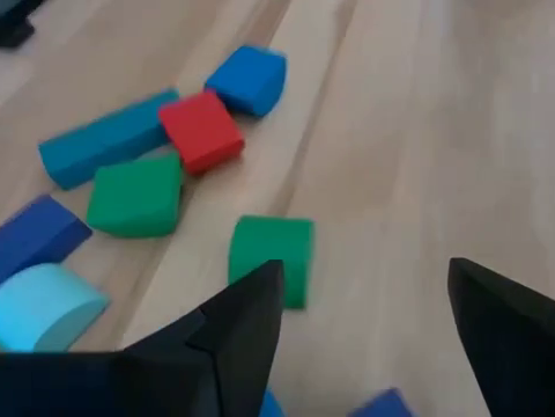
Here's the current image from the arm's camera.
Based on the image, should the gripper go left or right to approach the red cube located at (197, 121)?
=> Left
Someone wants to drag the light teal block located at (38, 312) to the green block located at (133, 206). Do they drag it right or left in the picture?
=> Right
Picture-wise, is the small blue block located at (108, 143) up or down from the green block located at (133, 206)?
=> Up
